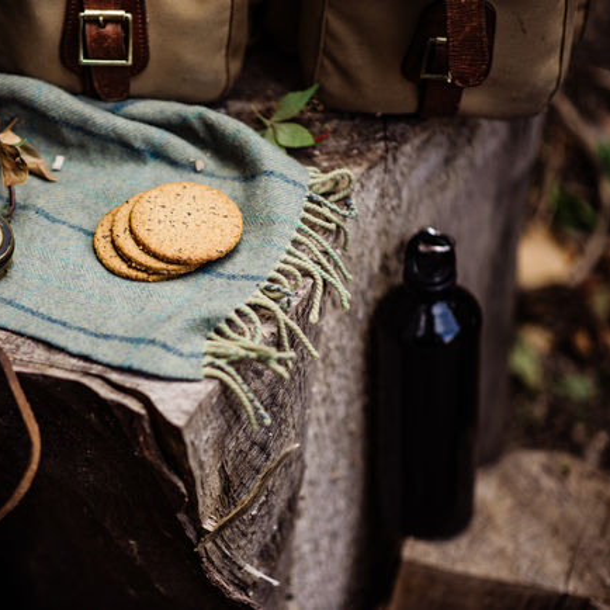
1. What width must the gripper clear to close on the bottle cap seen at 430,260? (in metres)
0.034 meters
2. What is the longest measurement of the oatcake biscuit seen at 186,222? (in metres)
0.072 meters
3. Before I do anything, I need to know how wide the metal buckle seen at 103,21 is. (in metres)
0.037 meters
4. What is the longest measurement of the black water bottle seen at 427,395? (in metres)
0.232 meters
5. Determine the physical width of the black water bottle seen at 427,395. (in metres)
0.074 meters
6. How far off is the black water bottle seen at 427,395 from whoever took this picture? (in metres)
0.962 meters
